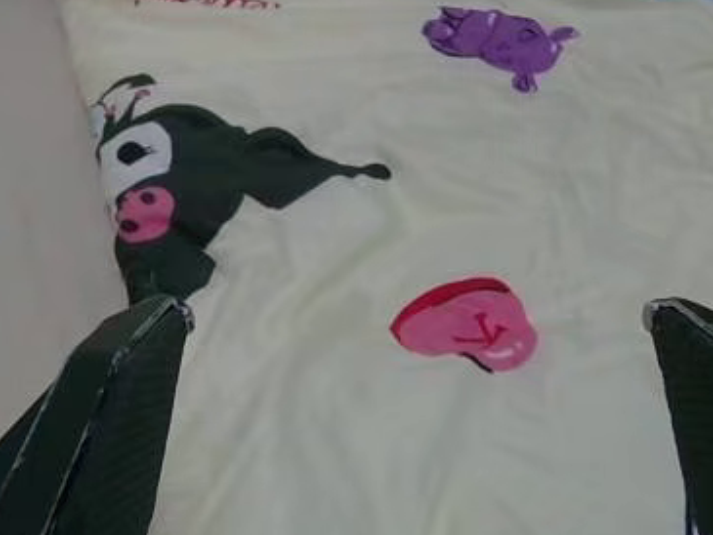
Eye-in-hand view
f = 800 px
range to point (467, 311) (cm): 42.0
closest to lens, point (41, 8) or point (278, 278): point (278, 278)
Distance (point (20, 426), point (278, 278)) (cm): 36.7
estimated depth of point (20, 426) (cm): 8.0
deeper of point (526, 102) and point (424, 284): point (526, 102)
